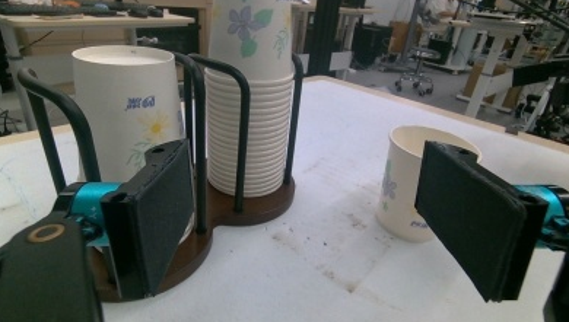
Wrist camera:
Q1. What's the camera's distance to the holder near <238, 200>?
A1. Around 258 millimetres.

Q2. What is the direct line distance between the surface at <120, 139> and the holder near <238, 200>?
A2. Around 112 millimetres.

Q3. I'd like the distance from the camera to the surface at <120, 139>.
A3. Around 168 millimetres.

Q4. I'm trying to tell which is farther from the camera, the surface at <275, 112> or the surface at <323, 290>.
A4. The surface at <275, 112>.

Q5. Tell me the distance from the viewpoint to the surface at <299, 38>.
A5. Around 2421 millimetres.

